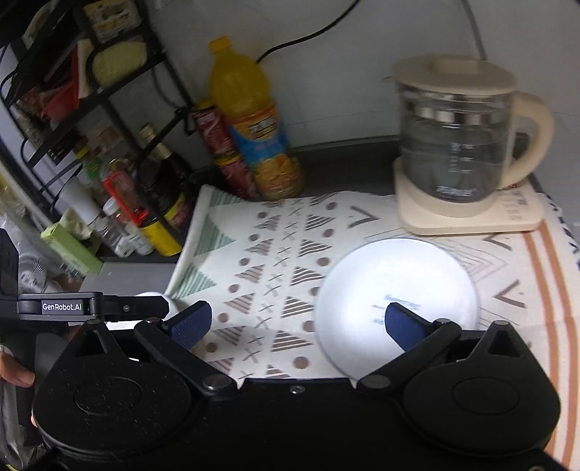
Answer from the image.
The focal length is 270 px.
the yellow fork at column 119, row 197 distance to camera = Not visible
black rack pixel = column 104, row 96
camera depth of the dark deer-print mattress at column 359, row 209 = No dark deer-print mattress in view
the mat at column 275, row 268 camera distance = 36.9 centimetres
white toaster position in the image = Not visible
